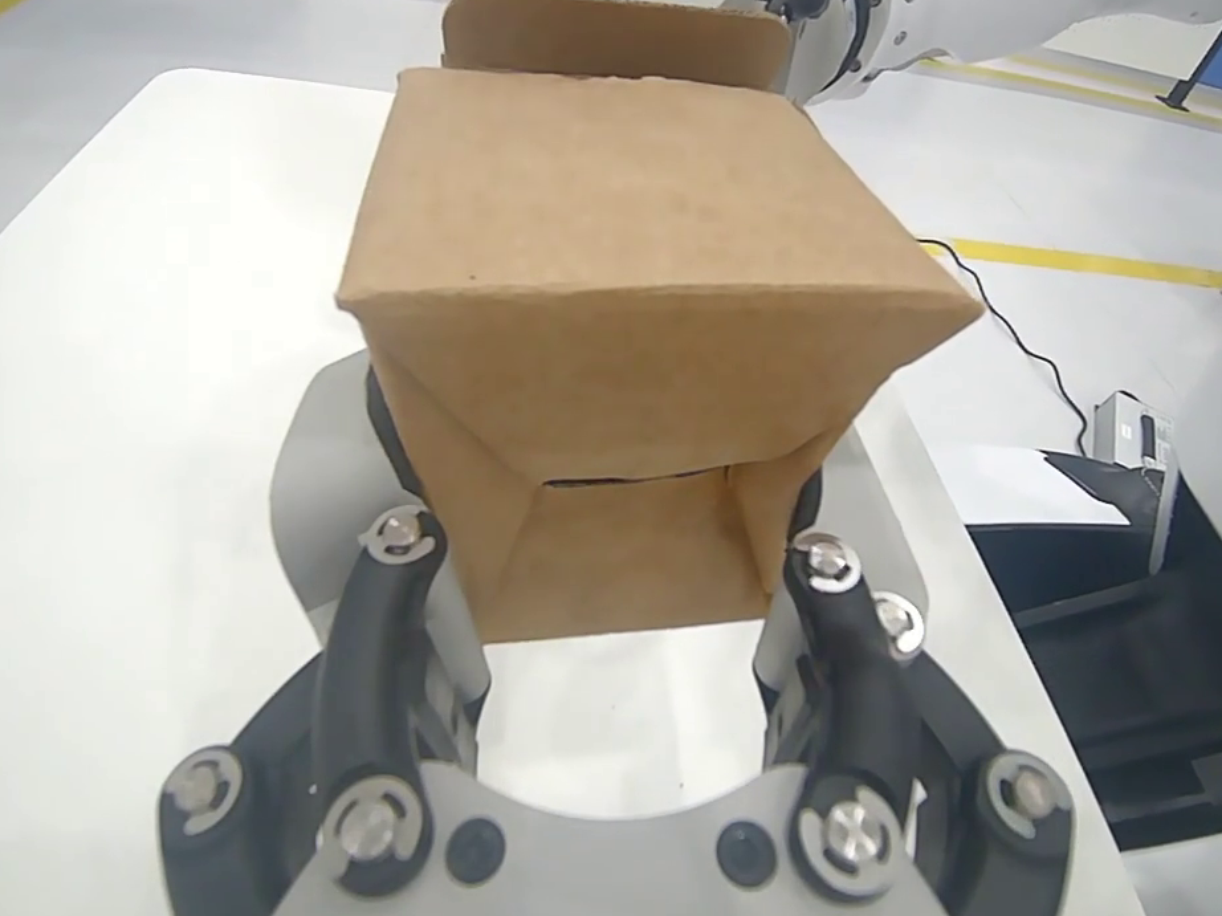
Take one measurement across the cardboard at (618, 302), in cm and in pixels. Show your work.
Actual span ≈ 7.5 cm
Endpoints: (387, 401), (869, 195)
Apparent span = √((869 − 387)² + (401 − 195)²) = 524 px
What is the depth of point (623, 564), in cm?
12.4
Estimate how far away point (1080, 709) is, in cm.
60.5
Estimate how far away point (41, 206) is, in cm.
40.5
